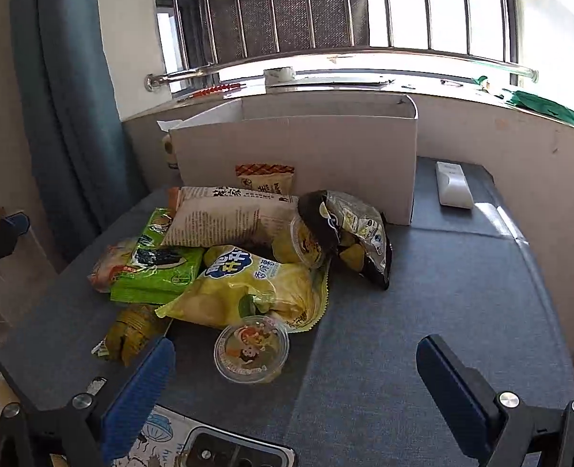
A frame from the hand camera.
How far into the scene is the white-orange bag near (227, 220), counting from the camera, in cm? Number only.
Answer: 26.0
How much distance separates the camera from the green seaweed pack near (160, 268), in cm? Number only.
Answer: 24.3
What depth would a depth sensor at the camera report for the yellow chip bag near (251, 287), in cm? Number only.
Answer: 19.3
